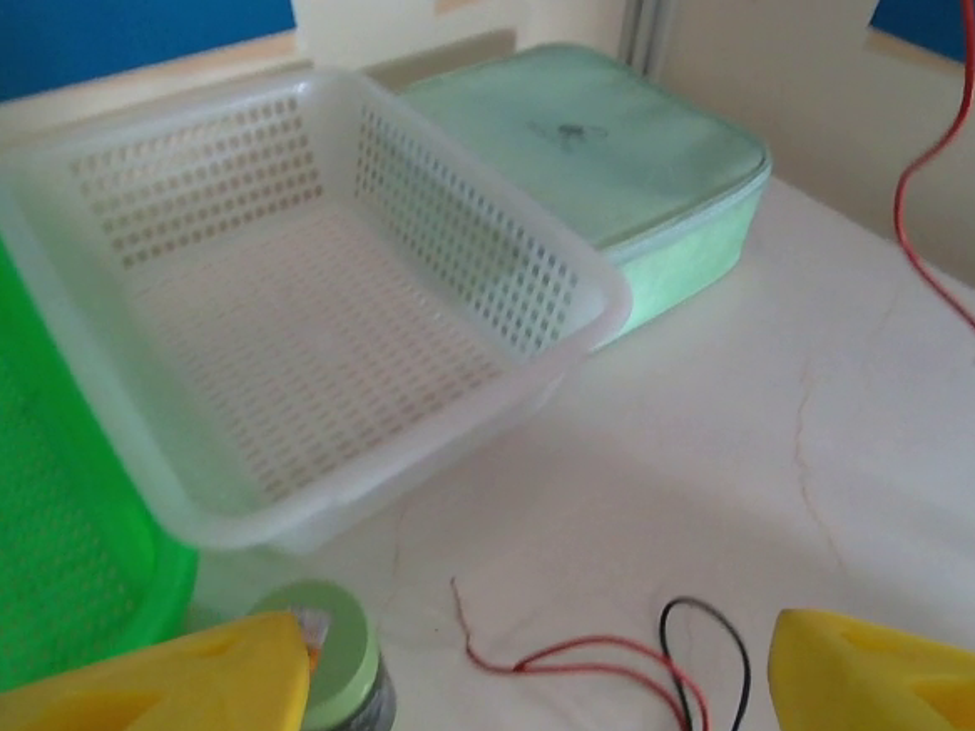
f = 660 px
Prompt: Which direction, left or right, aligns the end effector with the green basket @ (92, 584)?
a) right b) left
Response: b

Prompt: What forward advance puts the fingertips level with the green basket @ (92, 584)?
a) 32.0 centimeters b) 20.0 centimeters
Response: b

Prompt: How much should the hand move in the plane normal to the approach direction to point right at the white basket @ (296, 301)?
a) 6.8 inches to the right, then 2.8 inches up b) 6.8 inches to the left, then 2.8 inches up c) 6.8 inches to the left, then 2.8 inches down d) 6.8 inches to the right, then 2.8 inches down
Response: c

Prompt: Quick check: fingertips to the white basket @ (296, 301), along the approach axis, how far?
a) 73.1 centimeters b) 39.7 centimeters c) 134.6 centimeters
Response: b

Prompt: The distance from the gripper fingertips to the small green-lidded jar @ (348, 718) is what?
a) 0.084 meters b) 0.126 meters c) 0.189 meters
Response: c

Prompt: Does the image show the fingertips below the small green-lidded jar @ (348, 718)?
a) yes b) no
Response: b

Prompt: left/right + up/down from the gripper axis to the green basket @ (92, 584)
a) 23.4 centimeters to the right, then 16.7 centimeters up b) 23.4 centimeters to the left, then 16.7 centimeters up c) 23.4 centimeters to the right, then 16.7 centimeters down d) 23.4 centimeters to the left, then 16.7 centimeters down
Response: d

